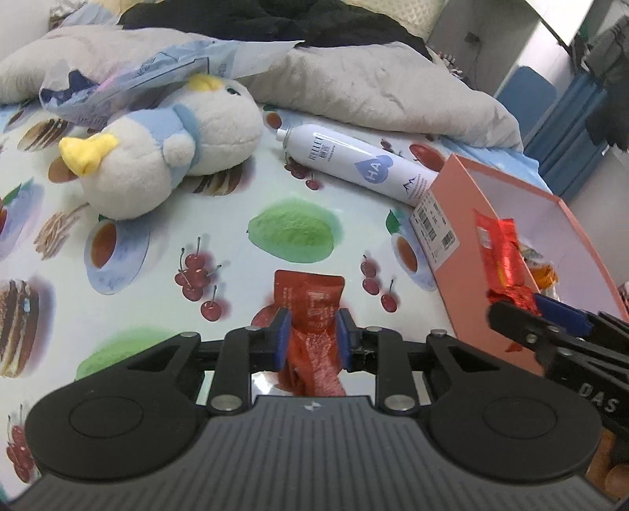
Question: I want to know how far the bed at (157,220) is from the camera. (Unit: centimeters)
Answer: Close to 27.2 centimeters.

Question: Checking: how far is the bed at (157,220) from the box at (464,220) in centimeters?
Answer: Around 32.8 centimeters.

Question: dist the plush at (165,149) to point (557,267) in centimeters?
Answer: Best guess: 64.6 centimeters.

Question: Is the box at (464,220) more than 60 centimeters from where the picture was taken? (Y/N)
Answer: N

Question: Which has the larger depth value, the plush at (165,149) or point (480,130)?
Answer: I'd go with point (480,130).

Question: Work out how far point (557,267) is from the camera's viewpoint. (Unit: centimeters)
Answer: Looks like 42.5 centimeters.

